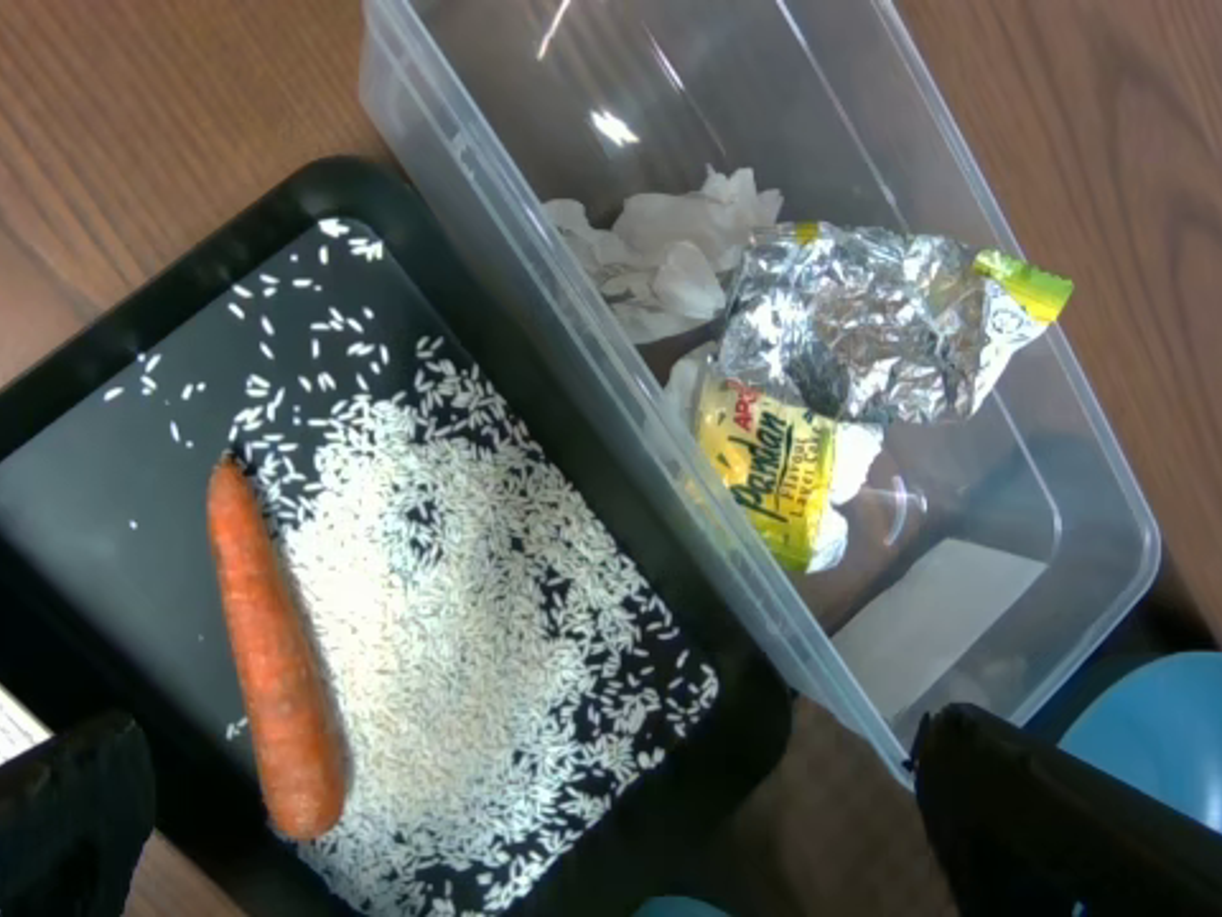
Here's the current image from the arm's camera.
<question>In a left-to-right scan of the image, is the carrot met after or before the midpoint?</question>
<answer>before</answer>
<question>Cropping away the half of the image with the carrot, which half would be kept, right or left?</question>
<answer>right</answer>
<question>Swinging the camera left or right would put the black tray near (26, 615) closer to the centre of view. Which is it?</question>
<answer>left</answer>
